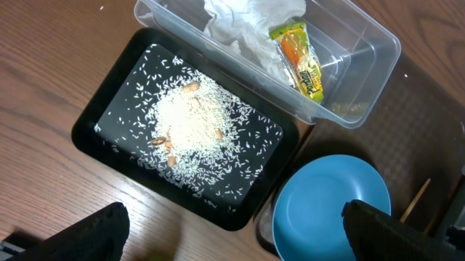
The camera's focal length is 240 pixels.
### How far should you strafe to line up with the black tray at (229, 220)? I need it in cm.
It's 0.6 cm to the left.

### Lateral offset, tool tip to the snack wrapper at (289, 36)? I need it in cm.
7.8 cm to the right.

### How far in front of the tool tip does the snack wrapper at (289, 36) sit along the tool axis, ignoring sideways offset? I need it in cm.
Around 28.3 cm to go.

